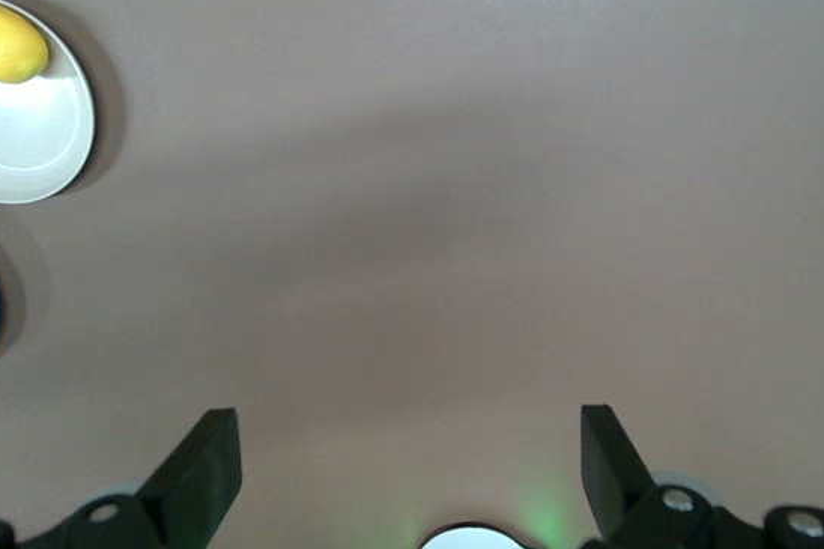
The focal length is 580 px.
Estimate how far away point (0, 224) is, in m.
0.611
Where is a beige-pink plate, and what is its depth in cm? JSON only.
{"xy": [26, 140], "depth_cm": 57.3}
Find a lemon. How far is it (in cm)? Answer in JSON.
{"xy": [3, 42], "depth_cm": 49.4}
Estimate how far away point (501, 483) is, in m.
0.665
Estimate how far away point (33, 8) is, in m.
0.547
